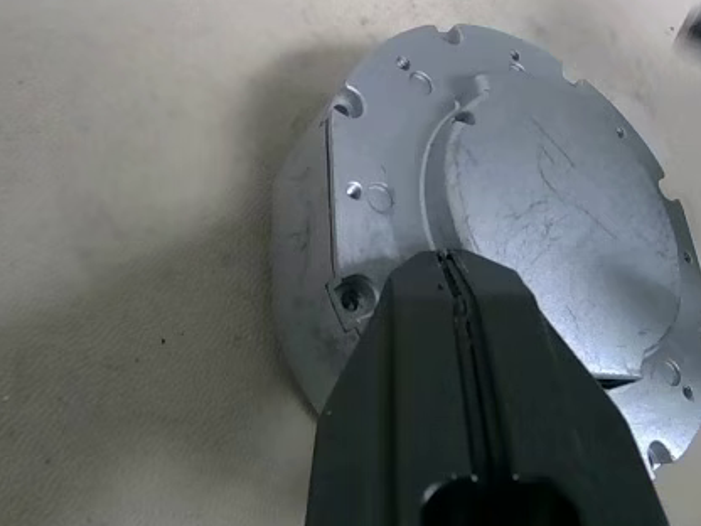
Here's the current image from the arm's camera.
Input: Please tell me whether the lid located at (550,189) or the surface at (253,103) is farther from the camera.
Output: The surface at (253,103).
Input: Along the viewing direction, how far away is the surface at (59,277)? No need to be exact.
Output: 11 cm.
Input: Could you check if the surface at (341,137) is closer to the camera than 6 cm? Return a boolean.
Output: False
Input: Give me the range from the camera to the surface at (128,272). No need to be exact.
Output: 12 cm.
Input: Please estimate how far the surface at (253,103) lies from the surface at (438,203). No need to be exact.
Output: 5 cm.
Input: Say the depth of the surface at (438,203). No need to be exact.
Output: 11 cm.
